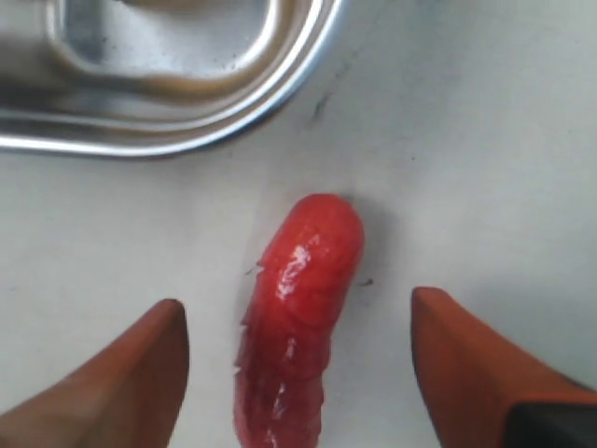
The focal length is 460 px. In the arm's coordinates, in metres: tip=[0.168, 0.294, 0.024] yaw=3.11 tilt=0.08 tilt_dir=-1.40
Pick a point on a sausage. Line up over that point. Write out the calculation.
Sausage: at (299, 316)
Where the gripper would land: (302, 319)
Gap right in the picture ~ -0.001 m
Gap up in the picture ~ 0.001 m
Picture right, in the arm's axes = (cos(yaw), sin(yaw)) = (cos(3.11), sin(3.11)) = (-1.000, 0.032)
Picture up, in the arm's axes = (-sin(yaw), cos(yaw)) = (-0.032, -1.000)
Move = gap right * picture right + gap up * picture up = -0.001 * (-1.000, 0.032) + 0.001 * (-0.032, -1.000) = (0.001, -0.001) m
New position = tip + move = (0.168, 0.294) + (0.001, -0.001) = (0.169, 0.293) m
Length of the move = sqrt(0.001**2 + (-0.001)**2) = 0.001 m
Already lined up (within 0.02 m)? 0.001 < 0.02, so yes
